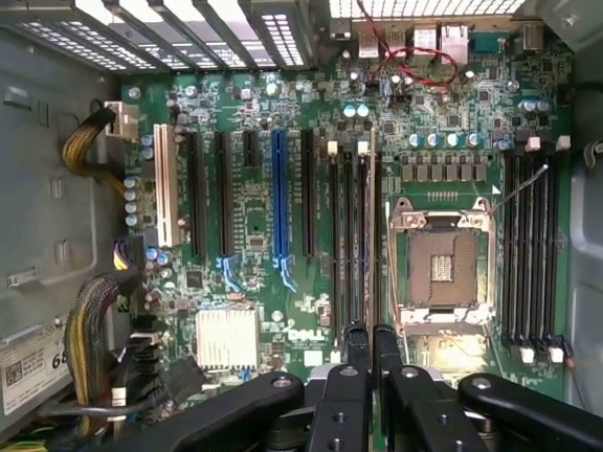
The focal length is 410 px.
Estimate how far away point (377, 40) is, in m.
0.27
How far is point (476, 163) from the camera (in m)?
0.29
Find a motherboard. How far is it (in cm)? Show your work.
Location: (304, 204)
Opposite edges: (126, 207), (568, 216)
Apparent size = sqrt((568 - 126)^2 + (216 - 207)^2) = 442 px
Real size: about 31.7 cm
Distance from the camera = focal length * real size / apparent size = 410 * 31.7 / 442 = 29.4 cm
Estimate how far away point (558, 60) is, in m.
0.29
